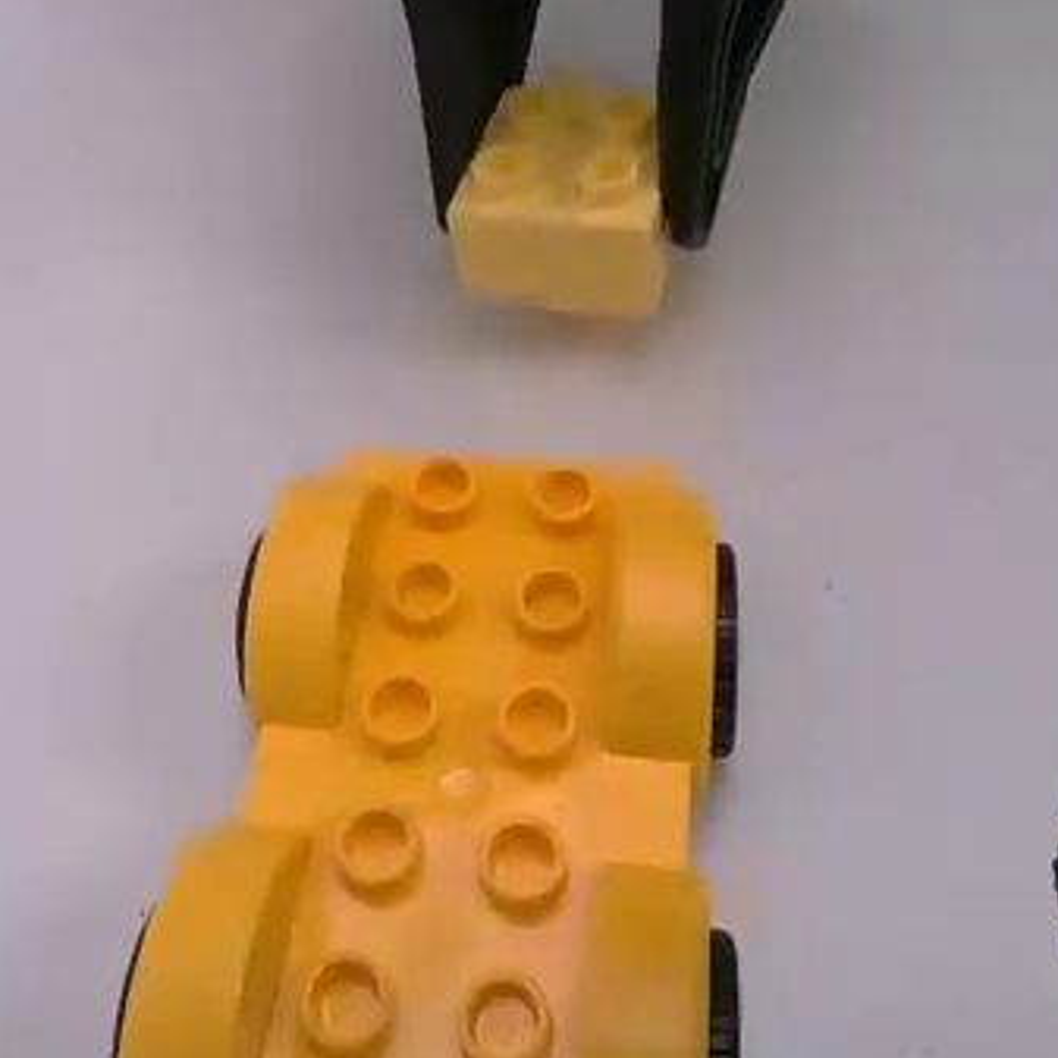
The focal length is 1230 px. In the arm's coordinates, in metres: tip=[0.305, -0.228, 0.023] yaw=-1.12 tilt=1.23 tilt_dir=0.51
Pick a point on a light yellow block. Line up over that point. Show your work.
Light yellow block: pixel (554, 221)
Where the gripper would land: (539, 988)
Error right in the image ≈ 0.008 m
Error up in the image ≈ 0.105 m
Image right, in the arm's axes = (cos(yaw), sin(yaw)) = (cos(-1.12), sin(-1.12)) = (0.436, -0.900)
Image up, in the arm's axes = (-sin(yaw), cos(yaw)) = (0.900, 0.436)
Move = error right * image right + error up * image up = 0.008 * (0.436, -0.900) + 0.105 * (0.900, 0.436) = (0.098, 0.039) m
New position = tip + move = (0.305, -0.228) + (0.098, 0.039) = (0.403, -0.189) m
Distance to move = sqrt(0.098^2 + 0.039^2) = 0.105 m
Lined up to begin with (within 0.02 m)? 0.105 >= 0.02, so no
